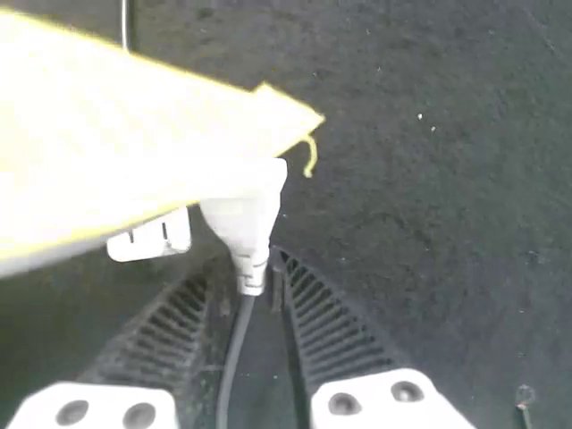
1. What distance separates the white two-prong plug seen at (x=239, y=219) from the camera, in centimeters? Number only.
10.8
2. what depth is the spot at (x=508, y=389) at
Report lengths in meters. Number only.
0.197
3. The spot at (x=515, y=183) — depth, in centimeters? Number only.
19.9
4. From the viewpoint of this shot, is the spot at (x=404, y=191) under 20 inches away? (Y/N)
Y
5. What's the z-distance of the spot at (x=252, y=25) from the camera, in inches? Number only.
6.9
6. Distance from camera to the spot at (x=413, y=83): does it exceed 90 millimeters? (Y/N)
Y
